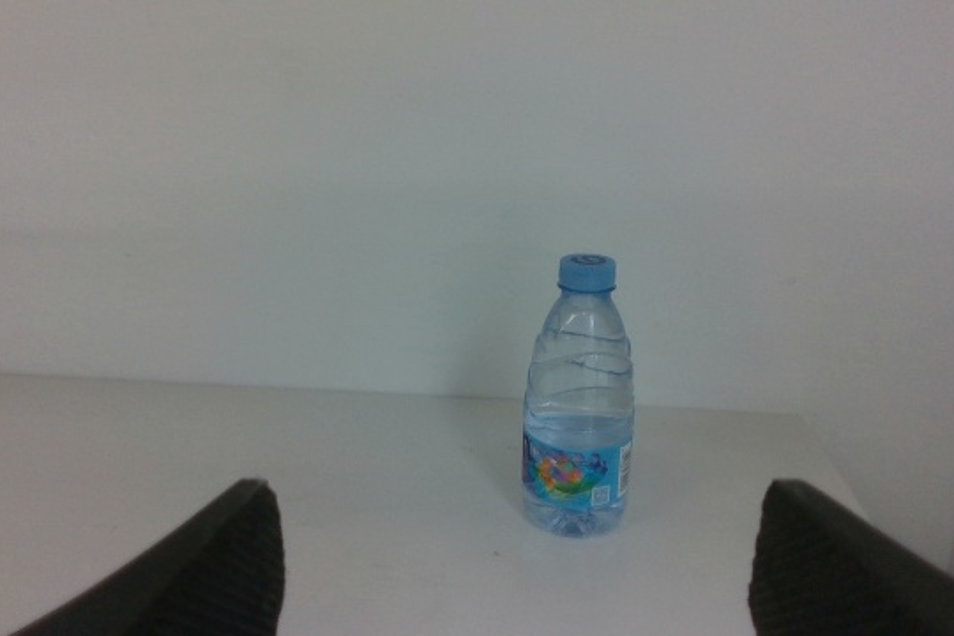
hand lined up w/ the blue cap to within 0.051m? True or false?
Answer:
False
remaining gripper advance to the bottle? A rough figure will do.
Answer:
Approx. 0.31m
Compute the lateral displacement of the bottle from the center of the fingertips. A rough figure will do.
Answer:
Right by 0.05m
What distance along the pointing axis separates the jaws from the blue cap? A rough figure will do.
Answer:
Approx. 0.32m
